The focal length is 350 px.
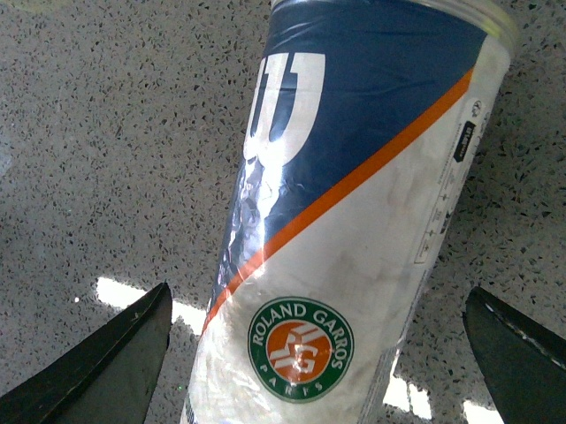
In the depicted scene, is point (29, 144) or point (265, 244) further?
point (29, 144)

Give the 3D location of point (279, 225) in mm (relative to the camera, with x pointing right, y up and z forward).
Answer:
(-1, -2, 87)

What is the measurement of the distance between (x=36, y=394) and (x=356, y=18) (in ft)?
0.312

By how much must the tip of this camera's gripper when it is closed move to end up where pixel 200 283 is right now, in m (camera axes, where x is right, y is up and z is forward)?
(-0.051, -0.012, 0.081)

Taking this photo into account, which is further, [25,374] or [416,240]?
[25,374]

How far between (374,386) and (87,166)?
18.8 cm

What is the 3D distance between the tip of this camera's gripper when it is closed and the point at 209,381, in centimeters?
3.9

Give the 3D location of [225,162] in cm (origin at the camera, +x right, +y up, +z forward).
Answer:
(-2.8, 2.6, 17.1)

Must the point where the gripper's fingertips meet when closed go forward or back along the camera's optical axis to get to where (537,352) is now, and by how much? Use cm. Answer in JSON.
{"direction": "back", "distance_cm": 2.7}

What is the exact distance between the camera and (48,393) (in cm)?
6.0

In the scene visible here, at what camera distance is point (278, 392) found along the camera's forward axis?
0.092 m

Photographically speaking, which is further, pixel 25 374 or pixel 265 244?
pixel 25 374

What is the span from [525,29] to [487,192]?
60 millimetres

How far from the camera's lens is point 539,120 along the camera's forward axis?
12.9cm

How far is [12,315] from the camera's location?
232 mm

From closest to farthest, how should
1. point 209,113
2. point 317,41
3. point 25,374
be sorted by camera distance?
1. point 317,41
2. point 209,113
3. point 25,374

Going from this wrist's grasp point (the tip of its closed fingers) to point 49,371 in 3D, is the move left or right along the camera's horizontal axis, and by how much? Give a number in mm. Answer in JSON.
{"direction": "left", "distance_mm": 52}

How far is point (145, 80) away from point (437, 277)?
0.557ft

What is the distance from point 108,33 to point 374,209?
183 millimetres

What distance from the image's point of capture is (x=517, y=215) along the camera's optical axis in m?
0.134

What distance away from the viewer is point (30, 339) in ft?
0.753

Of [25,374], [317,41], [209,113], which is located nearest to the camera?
[317,41]

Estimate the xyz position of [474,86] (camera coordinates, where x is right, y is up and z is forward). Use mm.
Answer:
(44, 30, 80)

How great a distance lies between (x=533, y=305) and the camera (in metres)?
0.135

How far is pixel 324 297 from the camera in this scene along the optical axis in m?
0.085

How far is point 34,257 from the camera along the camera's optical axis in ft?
0.723

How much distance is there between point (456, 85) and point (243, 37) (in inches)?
4.51
